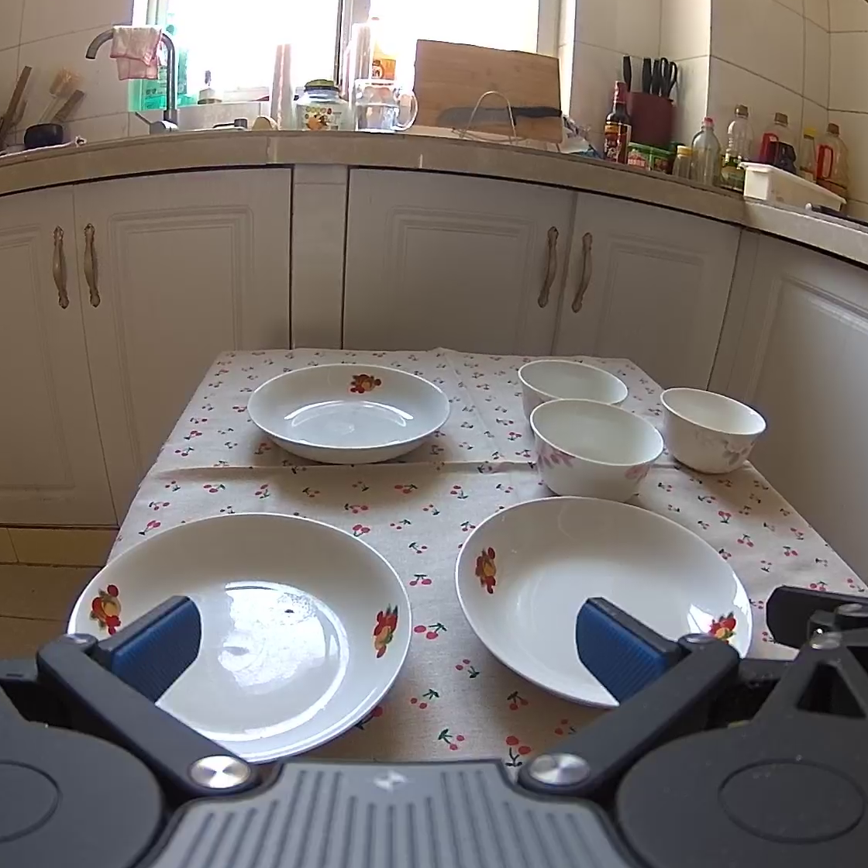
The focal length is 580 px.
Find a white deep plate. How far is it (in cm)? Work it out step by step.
Location: (320, 411)
Endpoints: (249, 413), (449, 413)
Apparent size = 449 - 249 = 200 px
Physical size ≈ 17.7 cm
Distance from the camera = focal length · physical size / apparent size = 580 · 17.7 / 200 = 51.3 cm
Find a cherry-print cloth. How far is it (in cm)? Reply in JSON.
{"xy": [454, 702], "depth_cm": 27.2}
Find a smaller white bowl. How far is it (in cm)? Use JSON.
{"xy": [587, 467], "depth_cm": 39.3}
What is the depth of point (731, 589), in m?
0.304
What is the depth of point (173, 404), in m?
0.972
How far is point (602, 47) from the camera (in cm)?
111.1
